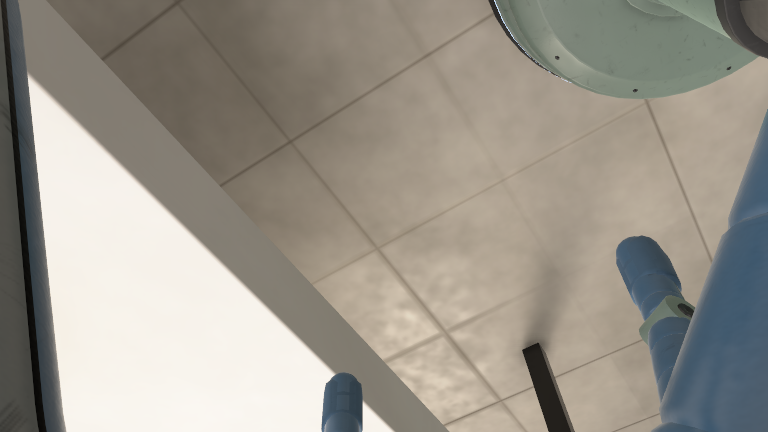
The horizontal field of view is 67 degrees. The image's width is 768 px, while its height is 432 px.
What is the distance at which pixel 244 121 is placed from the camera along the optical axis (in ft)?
3.496

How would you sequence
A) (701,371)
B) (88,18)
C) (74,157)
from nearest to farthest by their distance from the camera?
(701,371)
(74,157)
(88,18)

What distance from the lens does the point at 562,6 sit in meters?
0.712

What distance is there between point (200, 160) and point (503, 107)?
580mm

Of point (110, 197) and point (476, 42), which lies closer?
point (110, 197)

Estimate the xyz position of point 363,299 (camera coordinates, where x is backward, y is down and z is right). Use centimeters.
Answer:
(-131.1, 18.9, -4.6)

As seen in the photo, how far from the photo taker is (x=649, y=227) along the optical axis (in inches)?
48.58

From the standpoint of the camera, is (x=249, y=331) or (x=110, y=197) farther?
(x=249, y=331)

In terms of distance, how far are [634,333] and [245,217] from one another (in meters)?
1.279

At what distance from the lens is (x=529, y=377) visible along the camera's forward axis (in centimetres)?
147.5

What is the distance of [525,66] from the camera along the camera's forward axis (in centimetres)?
103.0

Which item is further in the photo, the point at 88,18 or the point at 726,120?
the point at 726,120

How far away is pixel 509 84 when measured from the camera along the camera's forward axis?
1047 millimetres

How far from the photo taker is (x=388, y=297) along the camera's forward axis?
1.311 metres

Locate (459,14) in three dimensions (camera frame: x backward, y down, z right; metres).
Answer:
(-0.977, -0.340, 0.127)

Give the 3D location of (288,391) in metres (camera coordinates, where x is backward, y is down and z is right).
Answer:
(-0.379, 0.115, -0.063)

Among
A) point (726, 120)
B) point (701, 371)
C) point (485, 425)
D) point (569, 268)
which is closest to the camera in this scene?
point (701, 371)

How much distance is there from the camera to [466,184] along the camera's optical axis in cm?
115.8

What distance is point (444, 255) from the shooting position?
49.31 inches

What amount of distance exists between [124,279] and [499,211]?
95.4 centimetres

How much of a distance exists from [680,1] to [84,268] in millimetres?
586

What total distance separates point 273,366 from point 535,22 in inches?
21.92

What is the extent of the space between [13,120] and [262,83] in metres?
1.017
